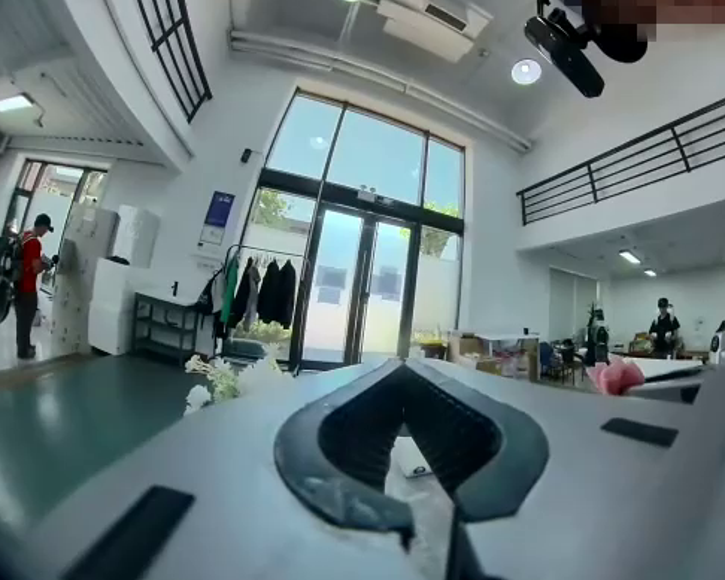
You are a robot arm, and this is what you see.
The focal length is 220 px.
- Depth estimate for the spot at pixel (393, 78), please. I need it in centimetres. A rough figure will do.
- 261 centimetres
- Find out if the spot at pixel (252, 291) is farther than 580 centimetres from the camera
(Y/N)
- N
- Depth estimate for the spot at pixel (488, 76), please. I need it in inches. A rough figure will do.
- 103 inches
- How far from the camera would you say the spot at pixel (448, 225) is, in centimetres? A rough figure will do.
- 356 centimetres
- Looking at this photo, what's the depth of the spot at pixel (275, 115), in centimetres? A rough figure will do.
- 262 centimetres
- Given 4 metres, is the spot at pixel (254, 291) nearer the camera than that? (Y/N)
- Y
